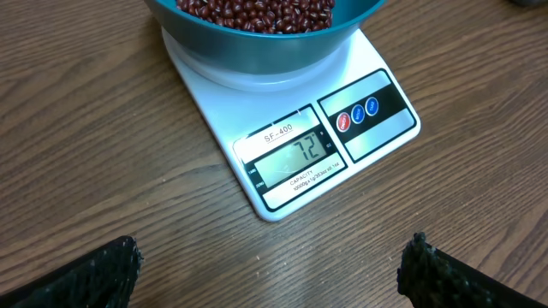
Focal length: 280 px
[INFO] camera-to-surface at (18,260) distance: 0.176 meters
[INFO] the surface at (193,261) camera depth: 0.188 meters
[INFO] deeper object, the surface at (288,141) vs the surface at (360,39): the surface at (360,39)
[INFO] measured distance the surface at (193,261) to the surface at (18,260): 0.109 meters
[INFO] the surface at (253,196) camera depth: 0.189 meters
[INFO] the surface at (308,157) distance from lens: 0.201 meters
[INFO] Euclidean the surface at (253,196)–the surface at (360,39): 0.157 meters
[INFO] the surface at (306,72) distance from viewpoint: 0.203 meters
